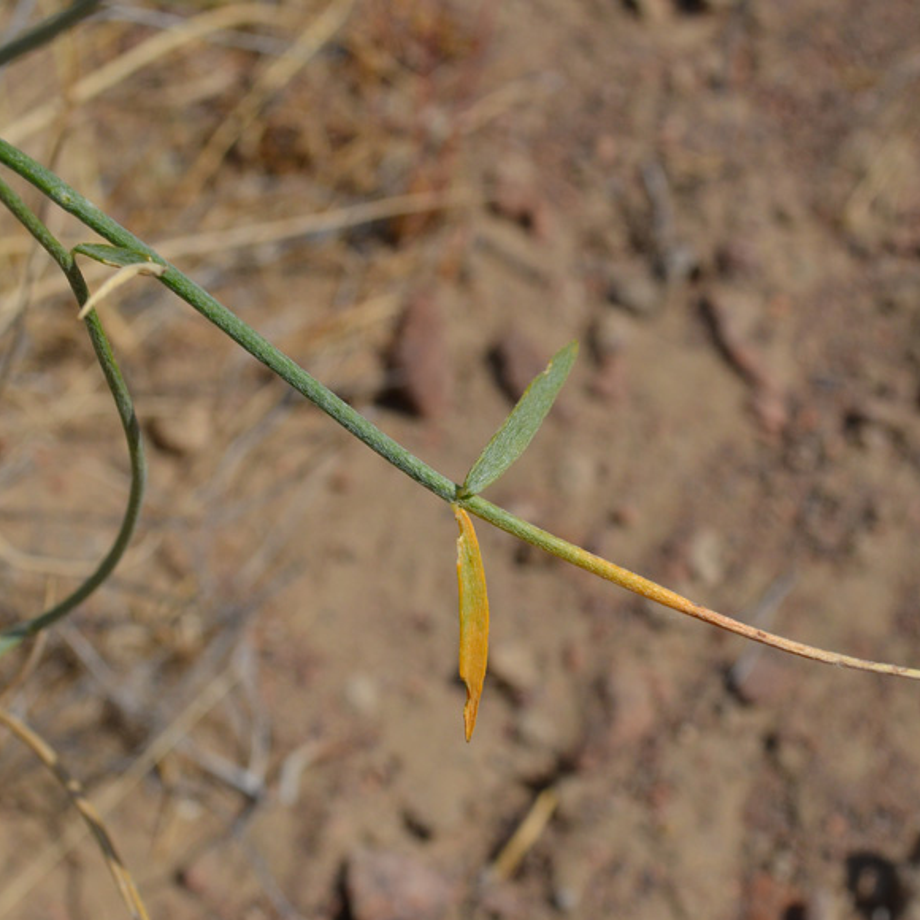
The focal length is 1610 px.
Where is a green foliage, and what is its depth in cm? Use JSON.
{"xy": [519, 424], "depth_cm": 16.1}
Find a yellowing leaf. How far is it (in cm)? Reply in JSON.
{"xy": [471, 616], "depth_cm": 15.2}
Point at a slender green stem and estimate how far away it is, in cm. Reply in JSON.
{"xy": [167, 279], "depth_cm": 15.4}
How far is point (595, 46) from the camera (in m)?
0.37
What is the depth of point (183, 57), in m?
0.38
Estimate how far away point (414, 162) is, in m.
0.36
